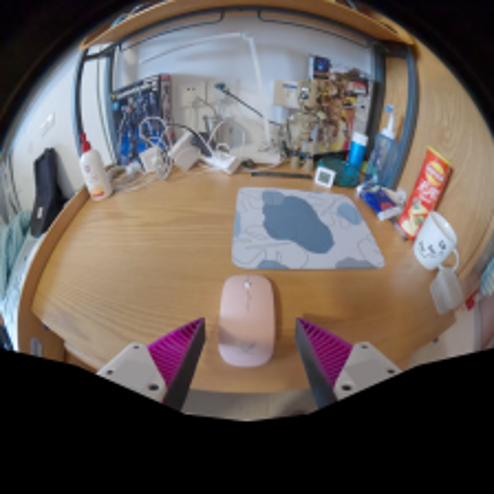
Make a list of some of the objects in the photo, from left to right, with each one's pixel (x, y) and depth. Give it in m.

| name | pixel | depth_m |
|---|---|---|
| white power adapter | [153, 159] | 0.465 |
| white power adapter | [184, 155] | 0.447 |
| white power adapter | [223, 162] | 0.436 |
| pink computer mouse | [248, 327] | 0.191 |
| gray mouse pad | [272, 228] | 0.325 |
| small white digital clock | [325, 177] | 0.420 |
| blue cylindrical bottle | [358, 144] | 0.429 |
| blue snack package | [371, 195] | 0.385 |
| clear plastic bottle | [380, 168] | 0.407 |

